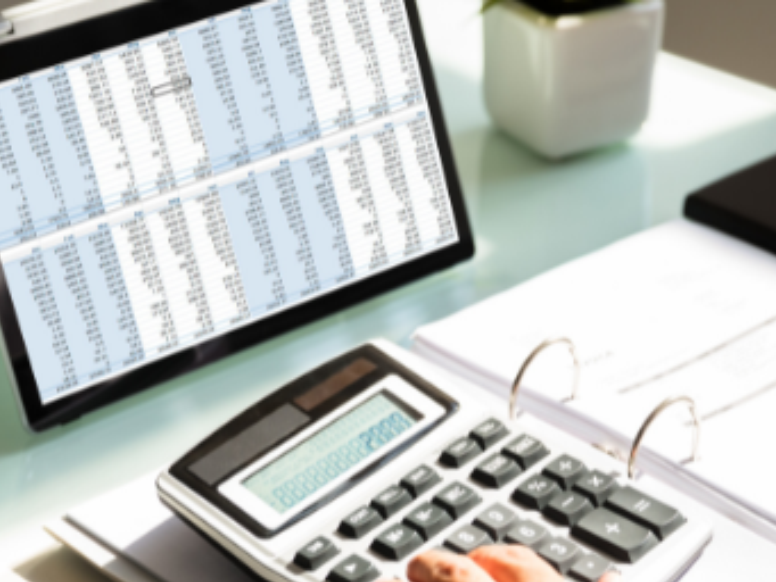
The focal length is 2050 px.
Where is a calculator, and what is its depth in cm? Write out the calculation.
Pixel: (413, 487)
Endpoints: (167, 469), (708, 524)
Size in the image = sqrt((708 - 167)**2 + (524 - 469)**2) = 544 px
Actual size ~ 21.8 cm
Distance from the camera = focal length * actual size / size in the image = 2050 * 21.8 / 544 = 82.2 cm
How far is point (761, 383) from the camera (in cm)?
93.6
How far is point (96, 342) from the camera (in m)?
0.934
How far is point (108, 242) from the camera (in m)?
0.935
